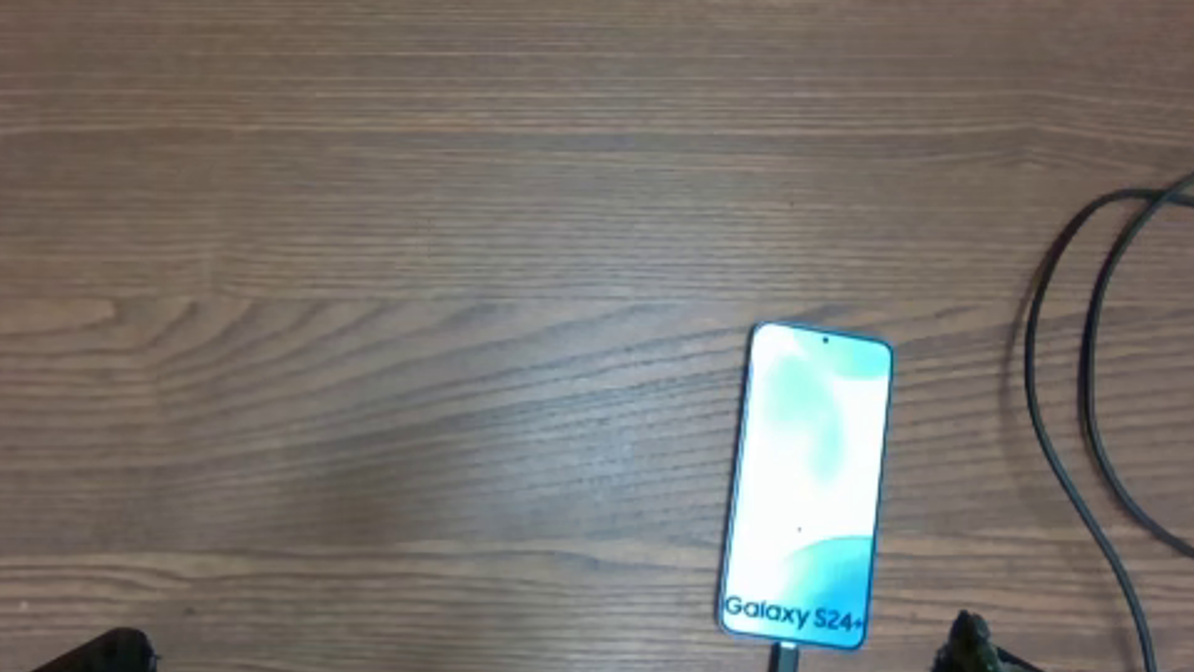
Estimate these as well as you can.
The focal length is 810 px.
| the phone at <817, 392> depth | 413 mm |
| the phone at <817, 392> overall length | 156 mm |
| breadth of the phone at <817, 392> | 74 mm |
